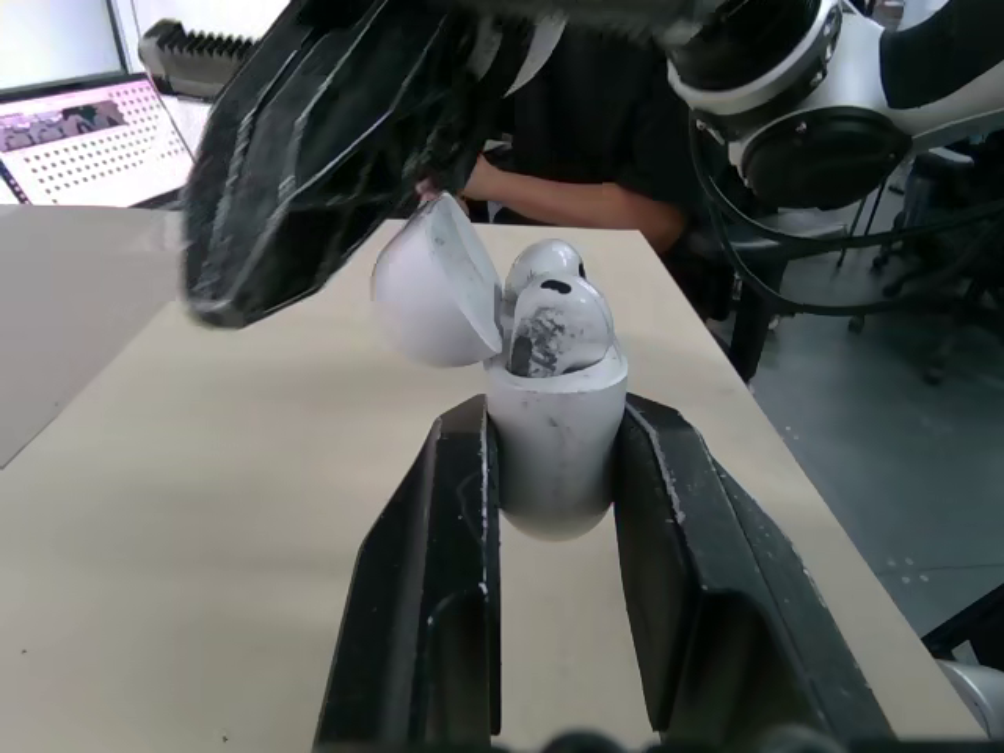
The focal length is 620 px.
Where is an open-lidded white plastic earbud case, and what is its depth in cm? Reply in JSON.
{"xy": [441, 306], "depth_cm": 7.2}
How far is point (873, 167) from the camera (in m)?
0.25
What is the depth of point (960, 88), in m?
0.23
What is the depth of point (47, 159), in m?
0.85
